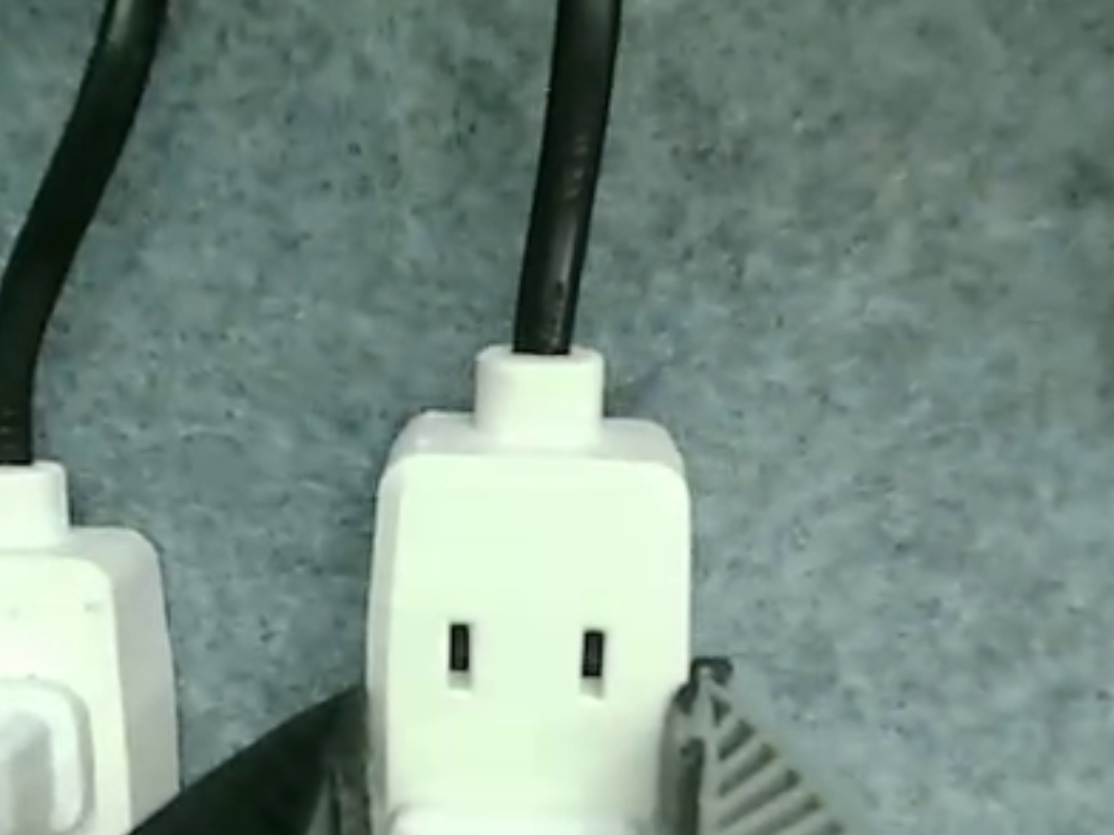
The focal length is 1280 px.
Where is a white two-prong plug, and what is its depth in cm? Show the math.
Position in the image: (530, 606)
Edge pixels: (373, 755), (657, 755)
Span in the image = 657 - 373 = 284 px
Real span ≈ 2.6 cm
Depth = focal length × real span / span in the image = 1280 × 2.6 / 284 = 11.7 cm
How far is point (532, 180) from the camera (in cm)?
12.5
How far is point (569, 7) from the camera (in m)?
0.108
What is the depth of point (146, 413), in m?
0.134
